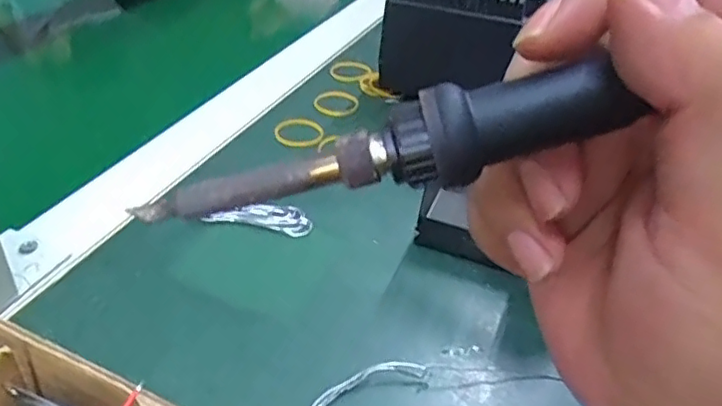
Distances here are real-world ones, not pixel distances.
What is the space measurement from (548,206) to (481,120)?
0.101 feet

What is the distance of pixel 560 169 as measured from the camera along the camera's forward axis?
14.8cm

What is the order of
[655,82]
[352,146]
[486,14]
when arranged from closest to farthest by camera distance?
[655,82], [352,146], [486,14]

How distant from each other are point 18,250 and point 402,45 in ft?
0.89

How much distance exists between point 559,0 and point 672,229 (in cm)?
5.2

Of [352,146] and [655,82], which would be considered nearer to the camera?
[655,82]

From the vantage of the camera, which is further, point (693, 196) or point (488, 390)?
point (488, 390)

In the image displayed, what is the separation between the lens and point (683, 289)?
124 millimetres

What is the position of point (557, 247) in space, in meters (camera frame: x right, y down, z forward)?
(0.049, 0.011, 0.157)

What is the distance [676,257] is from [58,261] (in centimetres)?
26.9

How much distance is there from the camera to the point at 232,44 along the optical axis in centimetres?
192.6

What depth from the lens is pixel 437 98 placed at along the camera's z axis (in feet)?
0.45

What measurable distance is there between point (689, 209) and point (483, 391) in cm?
16.0

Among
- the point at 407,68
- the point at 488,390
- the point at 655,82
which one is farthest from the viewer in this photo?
the point at 407,68

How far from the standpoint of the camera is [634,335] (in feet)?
0.45

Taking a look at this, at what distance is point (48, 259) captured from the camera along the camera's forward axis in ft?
0.97

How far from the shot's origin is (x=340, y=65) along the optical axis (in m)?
0.49

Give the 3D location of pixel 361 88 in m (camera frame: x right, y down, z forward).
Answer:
(0.000, -0.084, 0.461)

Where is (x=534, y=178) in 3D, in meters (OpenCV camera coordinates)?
(0.042, -0.006, 0.152)

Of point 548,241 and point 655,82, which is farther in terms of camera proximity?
point 548,241

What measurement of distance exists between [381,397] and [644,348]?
148mm

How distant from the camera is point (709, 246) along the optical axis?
119mm

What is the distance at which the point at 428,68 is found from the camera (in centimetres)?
44.2
